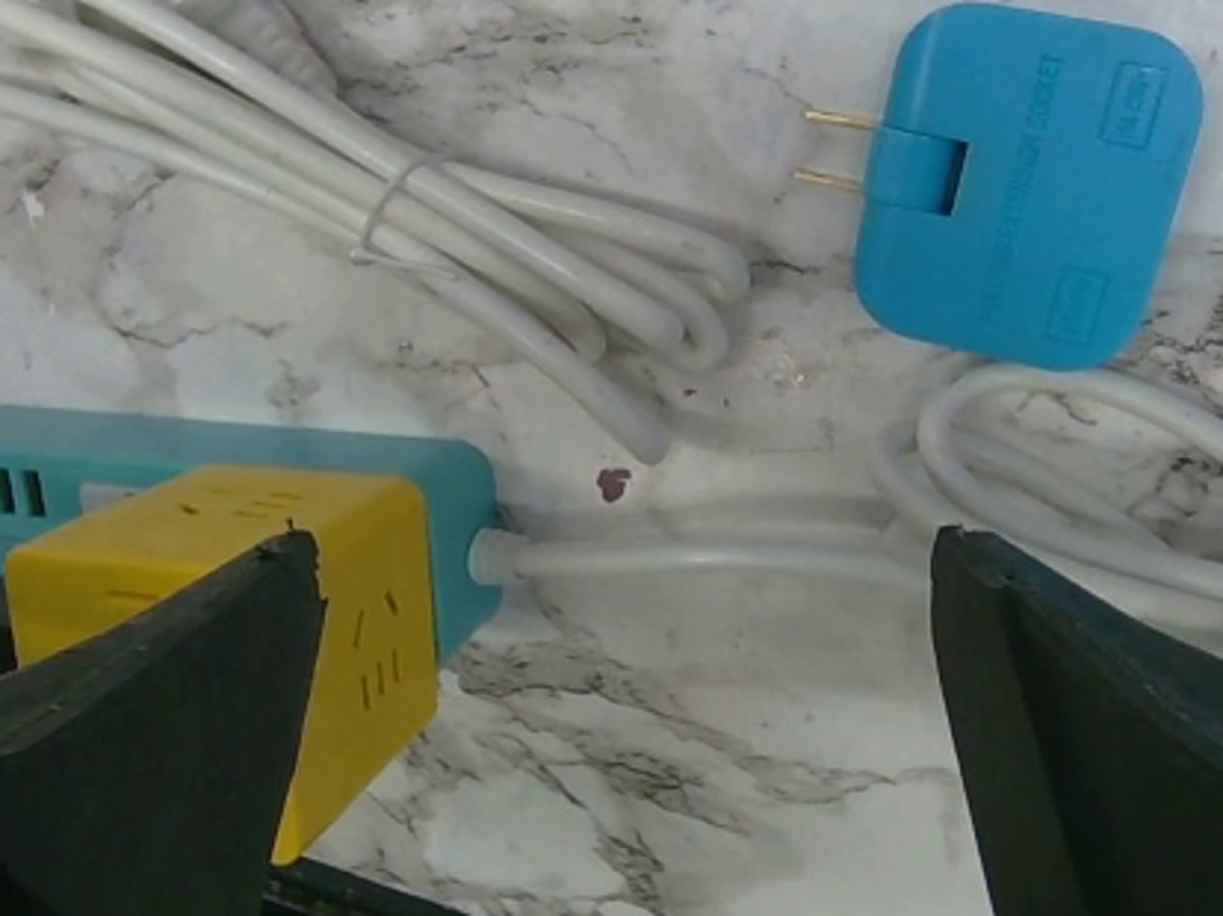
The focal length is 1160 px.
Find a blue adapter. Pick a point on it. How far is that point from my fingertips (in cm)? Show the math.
Where the fingertips would meet: pixel (631, 559), depth ≈ 14.9 cm
Blue adapter: pixel (1032, 146), depth ≈ 21.5 cm
Ahead = object depth − fingertip depth = 21.5 − 14.9 = 6.6 cm
Right of the fingertips ≈ 7.2 cm
Down from the fingertips ≈ -6.8 cm
Straight-line distance = √(ahead² + right² + down²) = √(6.6² + 7.2² + (-6.8)²) = 11.9 cm
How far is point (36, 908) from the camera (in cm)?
8.1
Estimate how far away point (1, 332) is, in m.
0.318
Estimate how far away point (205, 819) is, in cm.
11.0
